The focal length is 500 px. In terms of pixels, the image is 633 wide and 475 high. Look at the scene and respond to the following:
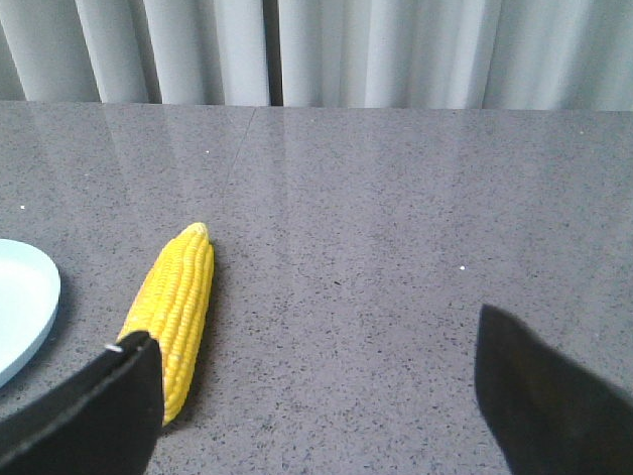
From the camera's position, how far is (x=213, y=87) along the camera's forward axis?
0.712 meters

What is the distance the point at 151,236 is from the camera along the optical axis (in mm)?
453

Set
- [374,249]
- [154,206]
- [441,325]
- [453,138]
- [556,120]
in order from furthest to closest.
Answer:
1. [556,120]
2. [453,138]
3. [154,206]
4. [374,249]
5. [441,325]

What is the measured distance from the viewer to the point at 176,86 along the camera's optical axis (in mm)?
697

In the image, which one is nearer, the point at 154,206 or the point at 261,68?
the point at 154,206

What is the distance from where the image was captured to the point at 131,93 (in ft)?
2.342

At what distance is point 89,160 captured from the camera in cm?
56.6

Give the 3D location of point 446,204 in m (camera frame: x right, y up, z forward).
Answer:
(0.128, 0.033, 0.493)

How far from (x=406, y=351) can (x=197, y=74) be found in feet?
1.716

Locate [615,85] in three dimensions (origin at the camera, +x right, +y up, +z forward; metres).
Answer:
(0.394, 0.201, 0.660)

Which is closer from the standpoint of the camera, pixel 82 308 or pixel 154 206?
pixel 82 308

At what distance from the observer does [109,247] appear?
1.442 ft

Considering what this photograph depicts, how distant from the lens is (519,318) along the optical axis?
371 mm

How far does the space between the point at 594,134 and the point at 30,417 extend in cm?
67.6

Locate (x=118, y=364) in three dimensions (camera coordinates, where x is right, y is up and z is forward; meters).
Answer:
(-0.037, -0.024, 0.095)

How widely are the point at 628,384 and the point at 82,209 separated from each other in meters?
0.476

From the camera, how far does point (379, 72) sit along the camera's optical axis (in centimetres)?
66.2

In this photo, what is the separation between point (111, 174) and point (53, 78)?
27.2cm

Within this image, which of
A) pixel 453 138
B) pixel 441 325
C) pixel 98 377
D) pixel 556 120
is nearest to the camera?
pixel 98 377

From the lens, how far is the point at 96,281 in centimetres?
40.5

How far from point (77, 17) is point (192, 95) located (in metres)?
0.178

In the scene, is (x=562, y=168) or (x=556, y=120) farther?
(x=556, y=120)

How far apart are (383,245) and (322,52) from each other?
1.145 ft
